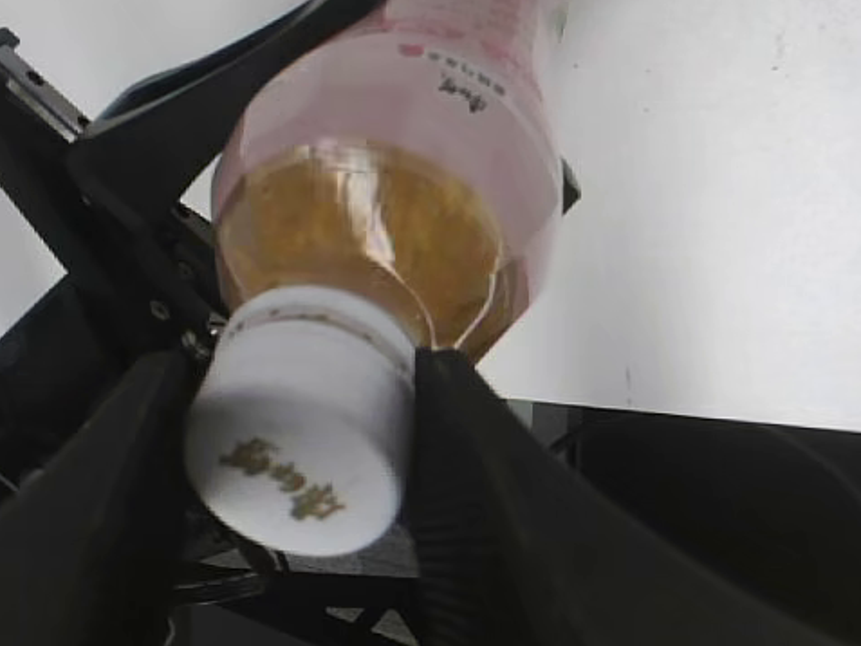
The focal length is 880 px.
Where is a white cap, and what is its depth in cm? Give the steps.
Location: (298, 439)
Endpoints: (279, 548), (323, 287)
Size in the image = sqrt((323 - 279)^2 + (548 - 287)^2) = 265 px
Actual size ≈ 3.3 cm
Depth = focal length * actual size / size in the image = 880 * 3.3 / 265 = 11.0 cm
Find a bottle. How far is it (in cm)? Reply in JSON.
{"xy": [387, 186], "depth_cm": 13.1}
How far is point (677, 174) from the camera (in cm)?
29.7
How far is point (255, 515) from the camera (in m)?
0.109
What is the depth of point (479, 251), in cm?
13.4
